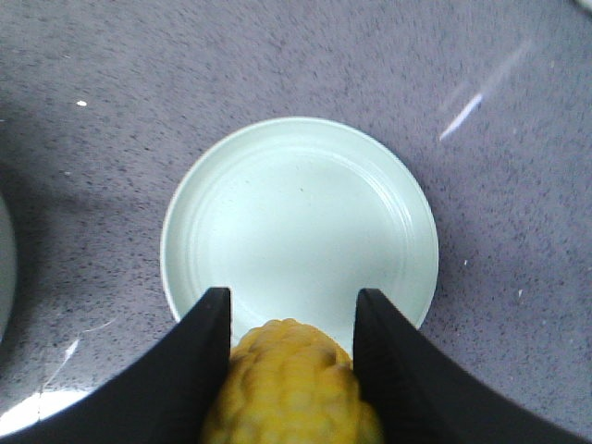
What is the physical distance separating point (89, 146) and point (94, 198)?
0.042m

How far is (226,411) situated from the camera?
9.3 centimetres

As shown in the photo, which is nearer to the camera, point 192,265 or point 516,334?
point 192,265

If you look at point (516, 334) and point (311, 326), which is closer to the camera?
point (311, 326)

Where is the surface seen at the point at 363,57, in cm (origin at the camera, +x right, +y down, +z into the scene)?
(5.8, -13.0, 39.6)

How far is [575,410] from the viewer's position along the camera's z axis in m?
0.345

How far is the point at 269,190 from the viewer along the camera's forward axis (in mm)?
351

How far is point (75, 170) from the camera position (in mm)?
353

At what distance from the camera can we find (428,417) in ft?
0.217

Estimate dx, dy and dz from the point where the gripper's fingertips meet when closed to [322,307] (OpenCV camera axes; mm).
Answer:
(20, 43, 217)

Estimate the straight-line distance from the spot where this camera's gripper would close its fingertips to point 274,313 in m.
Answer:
0.218

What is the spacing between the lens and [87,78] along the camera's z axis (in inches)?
14.61

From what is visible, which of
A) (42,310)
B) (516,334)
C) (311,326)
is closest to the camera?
(311,326)

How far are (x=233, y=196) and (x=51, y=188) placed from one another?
0.137 meters

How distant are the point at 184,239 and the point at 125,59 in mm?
163

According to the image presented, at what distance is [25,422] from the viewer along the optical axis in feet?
1.026

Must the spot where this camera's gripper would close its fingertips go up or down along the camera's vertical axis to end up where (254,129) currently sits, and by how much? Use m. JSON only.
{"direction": "up", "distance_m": 0.090}

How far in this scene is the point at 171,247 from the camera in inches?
12.64

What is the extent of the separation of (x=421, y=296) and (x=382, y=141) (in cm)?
13.0

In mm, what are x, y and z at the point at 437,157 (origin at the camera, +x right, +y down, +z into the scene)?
(118, -42, 382)

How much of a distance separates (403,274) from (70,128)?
0.914ft

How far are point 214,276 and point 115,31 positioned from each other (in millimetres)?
221

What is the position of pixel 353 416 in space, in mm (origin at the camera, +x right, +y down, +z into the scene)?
(12, 41, 92)

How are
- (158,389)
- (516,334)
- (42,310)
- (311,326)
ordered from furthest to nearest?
(516,334)
(42,310)
(311,326)
(158,389)

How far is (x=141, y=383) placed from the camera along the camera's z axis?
74 millimetres

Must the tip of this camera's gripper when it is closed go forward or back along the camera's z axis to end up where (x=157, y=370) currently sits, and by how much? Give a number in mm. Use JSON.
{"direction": "back", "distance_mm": 42}

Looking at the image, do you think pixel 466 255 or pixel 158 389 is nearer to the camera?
pixel 158 389
